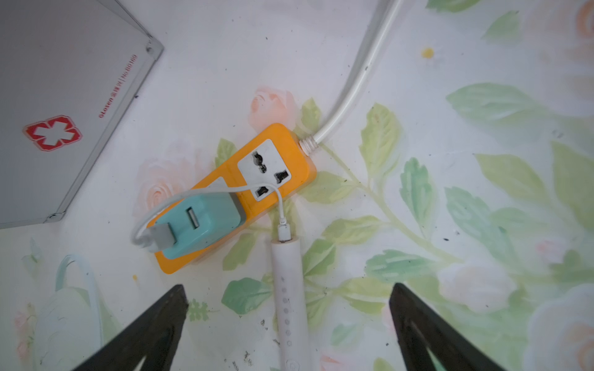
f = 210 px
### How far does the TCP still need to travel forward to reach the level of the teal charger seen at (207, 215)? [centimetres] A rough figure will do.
4 cm

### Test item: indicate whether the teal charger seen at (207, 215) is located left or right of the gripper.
left

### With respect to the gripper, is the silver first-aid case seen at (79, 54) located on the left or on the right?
left

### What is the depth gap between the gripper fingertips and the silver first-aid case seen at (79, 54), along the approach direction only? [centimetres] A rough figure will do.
14 cm

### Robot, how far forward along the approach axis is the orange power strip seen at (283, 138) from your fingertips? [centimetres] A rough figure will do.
9 cm

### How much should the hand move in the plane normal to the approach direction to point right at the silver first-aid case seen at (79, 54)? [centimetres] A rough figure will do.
18 cm left, 10 cm up

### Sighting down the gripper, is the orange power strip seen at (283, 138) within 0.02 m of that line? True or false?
false

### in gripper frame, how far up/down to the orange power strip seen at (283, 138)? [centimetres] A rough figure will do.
4 cm up

